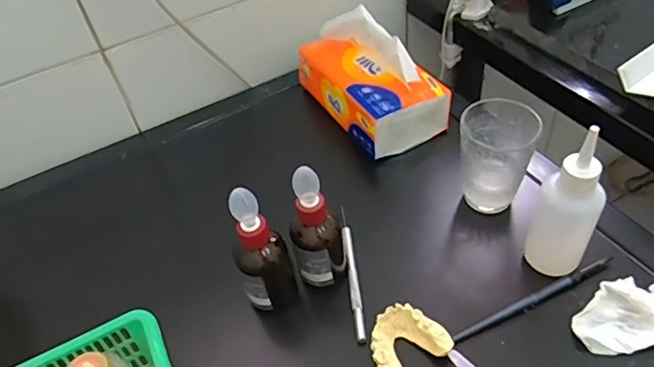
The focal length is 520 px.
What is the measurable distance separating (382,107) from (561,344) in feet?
0.89

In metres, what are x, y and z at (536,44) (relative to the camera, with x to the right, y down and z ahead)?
(0.241, -0.161, 0.595)

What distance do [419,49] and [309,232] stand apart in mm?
445

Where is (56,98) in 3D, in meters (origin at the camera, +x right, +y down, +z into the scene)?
(-0.441, -0.139, 0.867)

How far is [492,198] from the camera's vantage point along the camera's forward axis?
48.2 centimetres

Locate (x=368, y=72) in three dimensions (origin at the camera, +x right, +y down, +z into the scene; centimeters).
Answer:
(4.6, -12.4, 57.8)

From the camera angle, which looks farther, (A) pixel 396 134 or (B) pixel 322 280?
(A) pixel 396 134

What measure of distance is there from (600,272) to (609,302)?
1.22 inches

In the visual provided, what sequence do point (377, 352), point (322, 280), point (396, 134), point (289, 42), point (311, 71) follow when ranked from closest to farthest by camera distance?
point (377, 352)
point (322, 280)
point (396, 134)
point (311, 71)
point (289, 42)

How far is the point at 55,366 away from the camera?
0.40 meters

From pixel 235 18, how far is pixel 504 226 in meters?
0.44

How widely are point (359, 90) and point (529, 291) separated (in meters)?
0.26

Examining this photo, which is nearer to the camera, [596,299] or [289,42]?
[596,299]

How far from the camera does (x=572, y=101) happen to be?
0.54 m

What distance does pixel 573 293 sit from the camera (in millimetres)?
436

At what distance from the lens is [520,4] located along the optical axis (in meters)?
0.66

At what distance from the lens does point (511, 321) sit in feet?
1.38

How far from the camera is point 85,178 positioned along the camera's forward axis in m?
0.57

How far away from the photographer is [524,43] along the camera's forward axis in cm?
60.5

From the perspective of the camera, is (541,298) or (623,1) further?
(623,1)

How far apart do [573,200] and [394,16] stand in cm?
45.9

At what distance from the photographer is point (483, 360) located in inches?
16.00

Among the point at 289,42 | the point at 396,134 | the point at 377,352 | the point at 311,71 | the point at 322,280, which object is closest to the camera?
the point at 377,352
